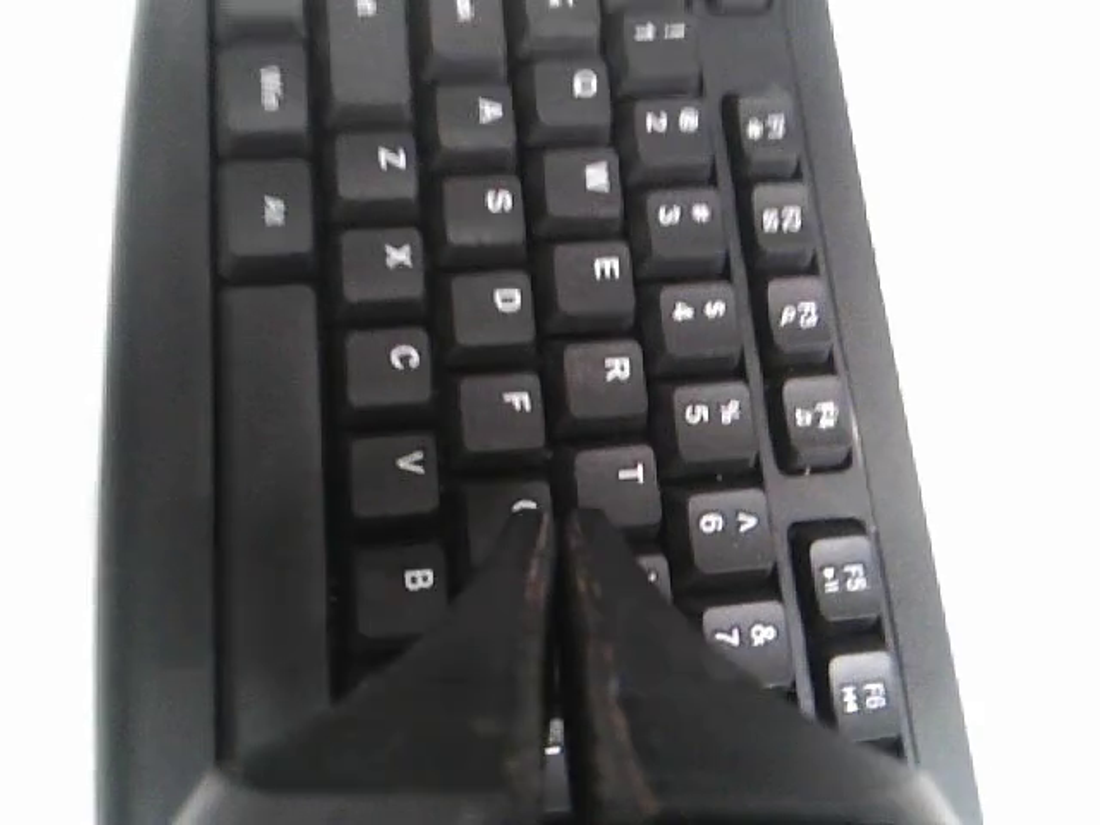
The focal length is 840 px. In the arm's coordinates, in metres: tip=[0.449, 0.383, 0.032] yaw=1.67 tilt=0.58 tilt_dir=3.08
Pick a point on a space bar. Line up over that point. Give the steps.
Space bar: pixel (272, 683)
Spot straight below the gripper: (540, 607)
Error right in the picture ≈ -0.042 m
Error up in the picture ≈ -0.012 m
Picture right, in the arm's axes = (cos(yaw), sin(yaw)) = (cos(1.67), sin(1.67)) = (-0.099, 0.995)
Picture up, in the arm's axes = (-sin(yaw), cos(yaw)) = (-0.995, -0.099)
Move = error right · picture right + error up · picture up = -0.042 · (-0.099, 0.995) + (-0.012) · (-0.995, -0.099) = (0.016, -0.041) m
New position = tip + move = (0.449, 0.383) + (0.016, -0.041) = (0.465, 0.342) m
Distance to move = √(0.016² + (-0.041)²) = 0.044 m
Lined up already (within 0.02 m)? 0.044 ≥ 0.02, so no
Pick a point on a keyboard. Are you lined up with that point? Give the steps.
Keyboard: pixel (468, 262)
Spot straight below the gripper: (540, 607)
Error right in the picture ≈ -0.014 m
Error up in the picture ≈ 0.061 m
Picture right, in the arm's axes = (cos(yaw), sin(yaw)) = (cos(1.67), sin(1.67)) = (-0.099, 0.995)
Picture up, in the arm's axes = (-sin(yaw), cos(yaw)) = (-0.995, -0.099)
Move = error right · picture right + error up · picture up = -0.014 · (-0.099, 0.995) + 0.061 · (-0.995, -0.099) = (-0.059, -0.020) m
New position = tip + move = (0.449, 0.383) + (-0.059, -0.020) = (0.390, 0.363) m
Distance to move = √((-0.059)² + (-0.020)²) = 0.062 m
Lined up (within 0.02 m)? 0.062 ≥ 0.02, so no
